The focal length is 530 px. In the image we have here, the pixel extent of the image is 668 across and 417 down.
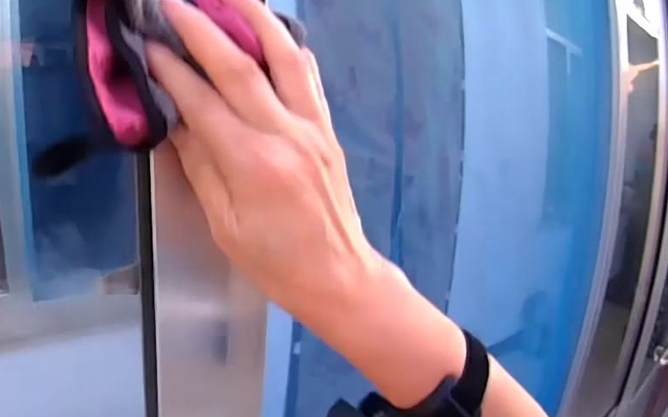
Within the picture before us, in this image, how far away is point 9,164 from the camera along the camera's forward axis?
1.277 m

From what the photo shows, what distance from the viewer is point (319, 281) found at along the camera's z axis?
235 millimetres

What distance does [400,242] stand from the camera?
91.13 inches

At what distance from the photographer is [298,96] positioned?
0.791 ft

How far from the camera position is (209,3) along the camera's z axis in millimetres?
235

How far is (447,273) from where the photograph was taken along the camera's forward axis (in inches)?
108.73

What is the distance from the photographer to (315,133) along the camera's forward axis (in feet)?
0.779

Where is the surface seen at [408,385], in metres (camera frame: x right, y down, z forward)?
(0.041, 0.086, 0.258)

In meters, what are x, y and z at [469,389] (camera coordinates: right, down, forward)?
(0.077, 0.090, 0.266)

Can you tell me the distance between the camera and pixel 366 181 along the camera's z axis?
6.998 ft

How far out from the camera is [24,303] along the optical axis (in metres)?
1.293
